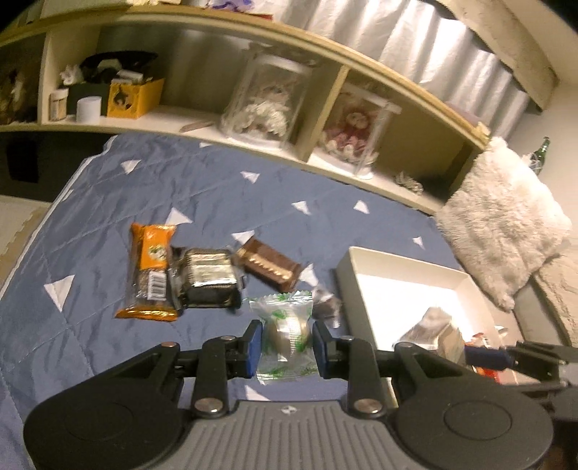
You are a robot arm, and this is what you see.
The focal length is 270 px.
Query: If a cord tied at the lens exactly reached the green candy @ x=284, y=333, would it be too short for the dark cake pack @ x=210, y=278?
Result: yes
Query: If the brown bar @ x=271, y=269 stays put and the orange bar @ x=150, y=270 is nudged sideways toward it, is the orange bar @ x=150, y=270 nudged left or right?
Result: right
Query: After the green candy @ x=284, y=333 and the orange bar @ x=150, y=270 trade places, the orange bar @ x=150, y=270 ends up on which side of where it started in the image, right or left?
Result: right
Query: Making a collage where they overlap and the real depth order is kept, which of the green candy @ x=284, y=333 or the orange bar @ x=150, y=270 goes behind?
Result: the orange bar
